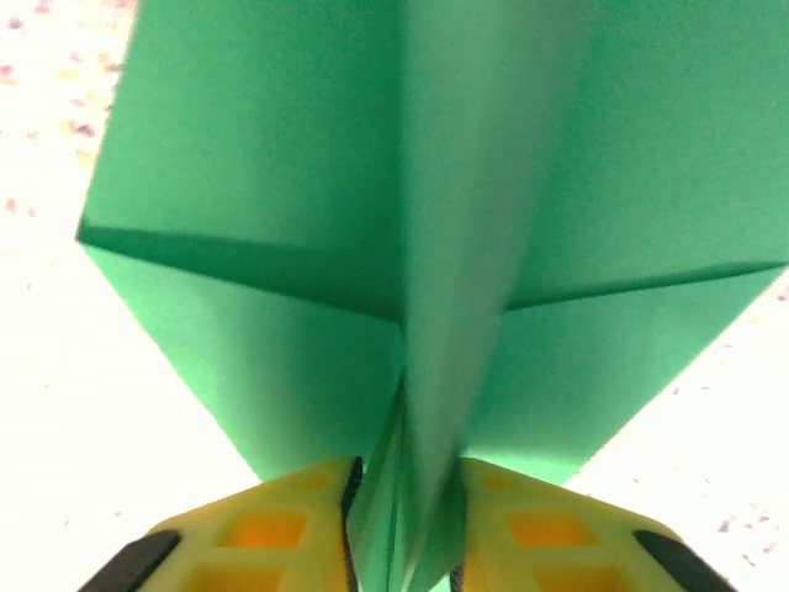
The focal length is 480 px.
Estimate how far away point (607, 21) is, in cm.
7.2
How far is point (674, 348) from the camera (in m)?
0.093
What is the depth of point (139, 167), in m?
0.075
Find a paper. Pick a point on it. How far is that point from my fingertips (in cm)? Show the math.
Where the fingertips would meet: pixel (403, 480), depth ≈ 9.3 cm
Paper: pixel (335, 184), depth ≈ 7.9 cm
Forward = object depth - fingertip depth = 7.9 - 9.3 = -1.4 cm
Right of the fingertips ≈ -1.1 cm
Down from the fingertips ≈ -5.4 cm
Straight-line distance = √(forward² + right² + down²) = √((-1.4)² + (-1.1)² + (-5.4)²) = 5.7 cm
